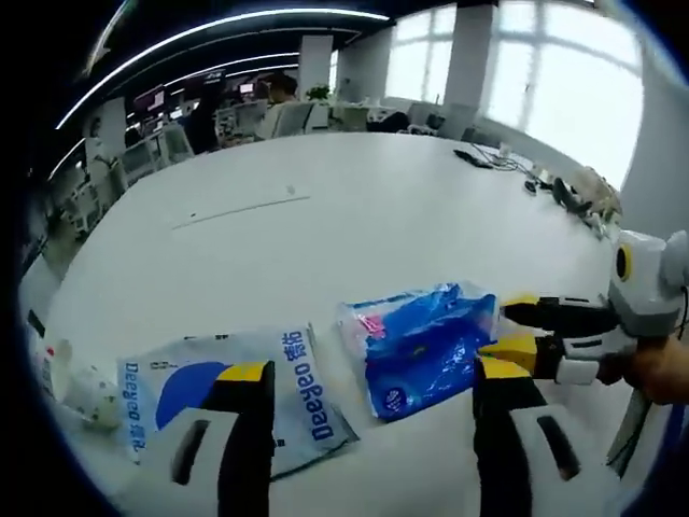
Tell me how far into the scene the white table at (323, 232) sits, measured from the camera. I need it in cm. 30.9 centimetres.
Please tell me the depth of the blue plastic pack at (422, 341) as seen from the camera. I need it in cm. 16.3 centimetres.
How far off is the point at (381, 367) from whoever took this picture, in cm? 15.1 centimetres.
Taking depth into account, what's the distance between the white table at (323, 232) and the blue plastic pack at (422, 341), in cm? 20.7 centimetres.
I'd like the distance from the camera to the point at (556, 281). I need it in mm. 274 millimetres.
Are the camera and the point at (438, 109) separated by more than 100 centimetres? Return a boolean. True
